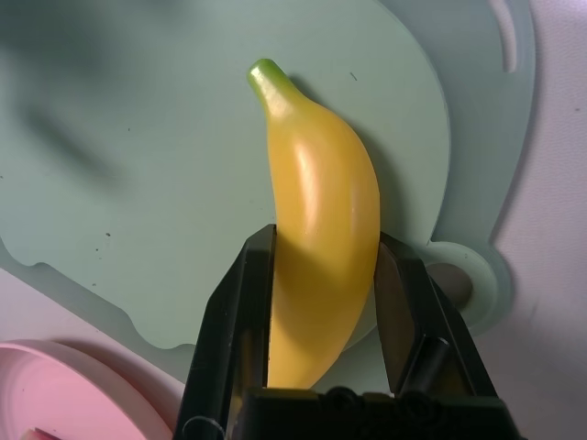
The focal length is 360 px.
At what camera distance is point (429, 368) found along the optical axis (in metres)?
0.082

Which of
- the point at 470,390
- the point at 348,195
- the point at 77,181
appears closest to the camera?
the point at 470,390

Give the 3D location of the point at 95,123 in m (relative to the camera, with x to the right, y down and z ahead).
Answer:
(-0.098, -0.049, 0.179)

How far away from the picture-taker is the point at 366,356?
0.496 feet

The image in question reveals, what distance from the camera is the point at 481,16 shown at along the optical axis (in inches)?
4.33

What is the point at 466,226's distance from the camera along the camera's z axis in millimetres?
125

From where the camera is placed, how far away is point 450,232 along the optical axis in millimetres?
127

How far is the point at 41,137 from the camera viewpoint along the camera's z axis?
0.646 feet

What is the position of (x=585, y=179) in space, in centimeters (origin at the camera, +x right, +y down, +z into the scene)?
(9.1, -1.3, 11.2)

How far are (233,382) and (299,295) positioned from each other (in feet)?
0.164

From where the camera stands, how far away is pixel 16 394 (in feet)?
0.827

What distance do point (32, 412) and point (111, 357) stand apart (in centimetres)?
9.6

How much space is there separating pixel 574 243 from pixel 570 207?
0.040 ft

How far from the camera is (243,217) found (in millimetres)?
157

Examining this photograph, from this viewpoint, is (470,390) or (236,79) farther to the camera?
(236,79)

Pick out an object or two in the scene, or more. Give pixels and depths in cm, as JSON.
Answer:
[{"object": "banana", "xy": [317, 247], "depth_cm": 10.8}]

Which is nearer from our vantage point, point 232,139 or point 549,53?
point 549,53

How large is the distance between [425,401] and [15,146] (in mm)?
246
